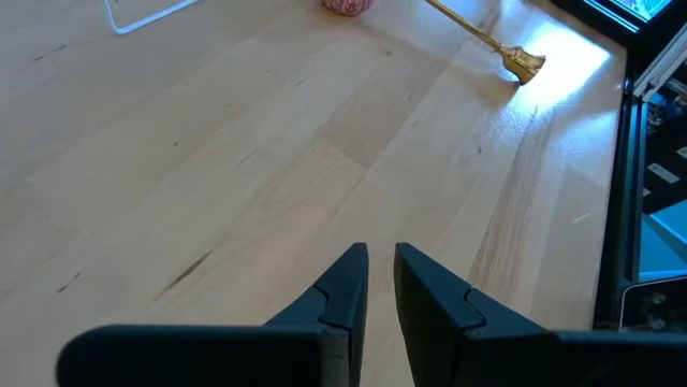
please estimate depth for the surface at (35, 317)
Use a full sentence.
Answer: The camera sees the surface at (35, 317) at a depth of 6.1 inches.
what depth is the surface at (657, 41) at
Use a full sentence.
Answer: From the lens, the surface at (657, 41) is about 17.4 inches away.
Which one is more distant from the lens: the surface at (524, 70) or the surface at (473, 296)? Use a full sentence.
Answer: Of the surface at (524, 70) and the surface at (473, 296), the one with the larger depth is the surface at (524, 70).
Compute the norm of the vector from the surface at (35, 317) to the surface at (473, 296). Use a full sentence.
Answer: A straight line from the surface at (35, 317) to the surface at (473, 296) would be 7.4 inches long.
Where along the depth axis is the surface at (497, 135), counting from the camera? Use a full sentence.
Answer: The camera's distance to the surface at (497, 135) comes out to 12.1 inches.
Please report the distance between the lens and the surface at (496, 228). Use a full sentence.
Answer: Along the camera's viewing axis, the surface at (496, 228) is 10.1 inches out.
